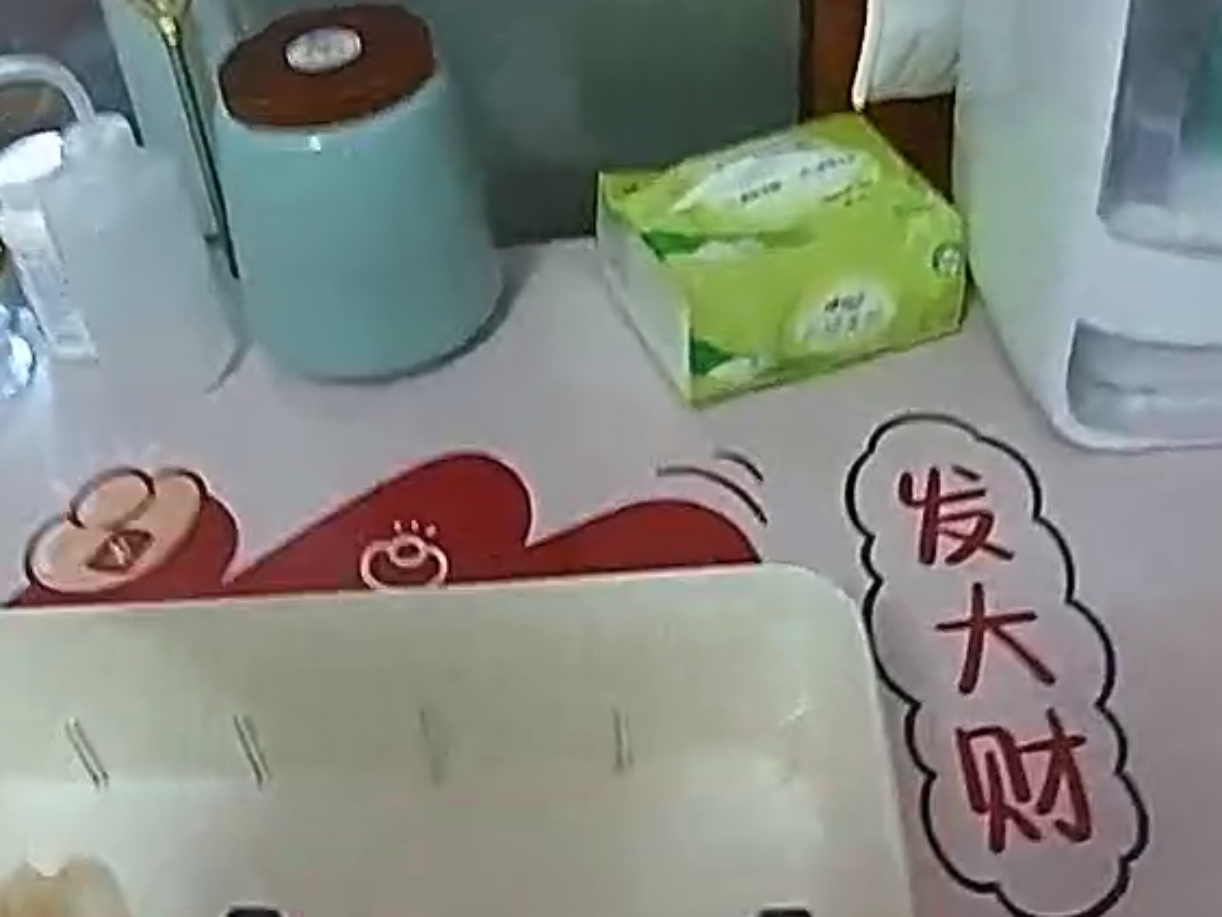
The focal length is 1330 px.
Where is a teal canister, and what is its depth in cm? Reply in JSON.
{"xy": [336, 139], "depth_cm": 47.3}
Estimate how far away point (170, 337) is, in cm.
56.1
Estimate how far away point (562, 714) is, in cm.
40.4
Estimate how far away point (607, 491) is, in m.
0.505
